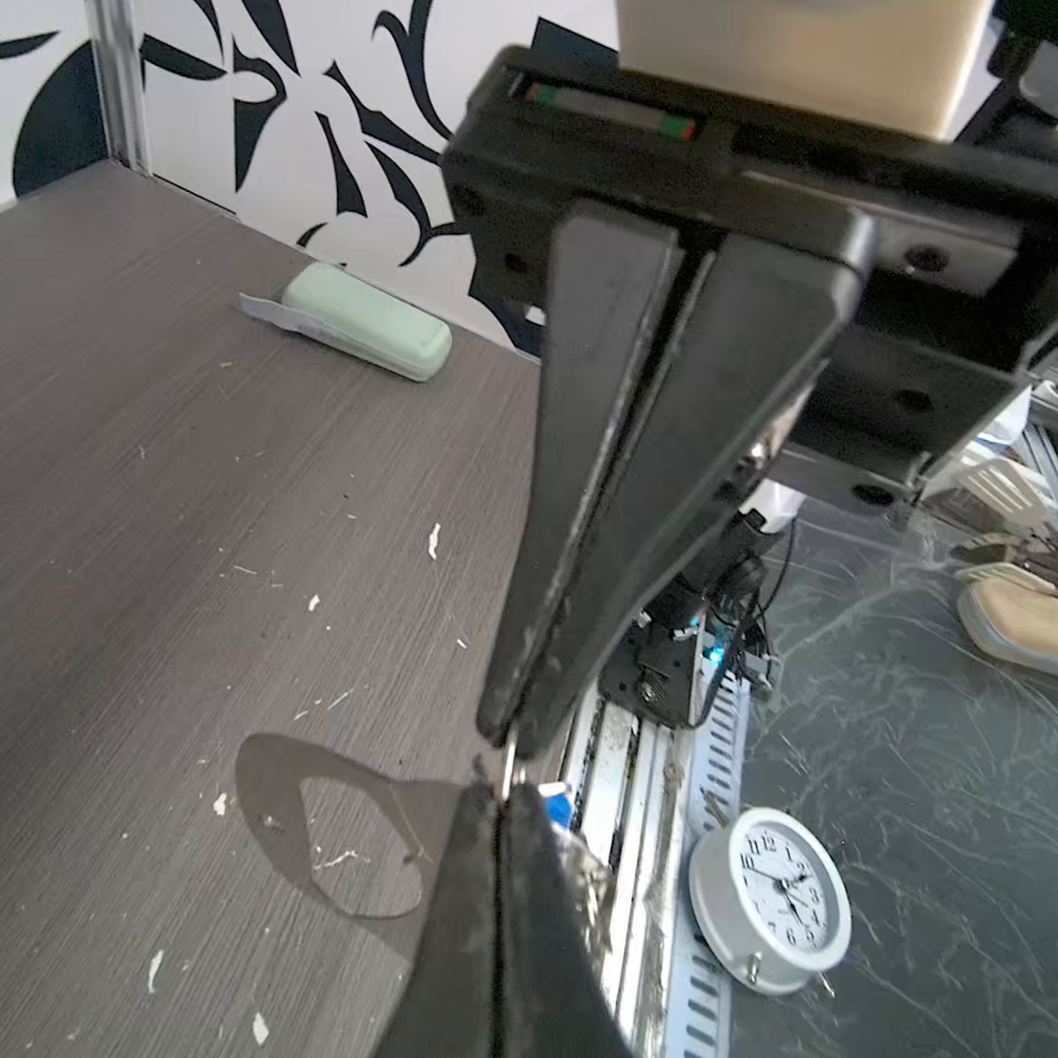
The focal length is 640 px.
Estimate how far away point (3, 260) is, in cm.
62.6
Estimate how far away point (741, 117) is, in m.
0.10
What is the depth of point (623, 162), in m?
0.10
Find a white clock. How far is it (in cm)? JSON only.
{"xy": [768, 893], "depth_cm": 38.2}
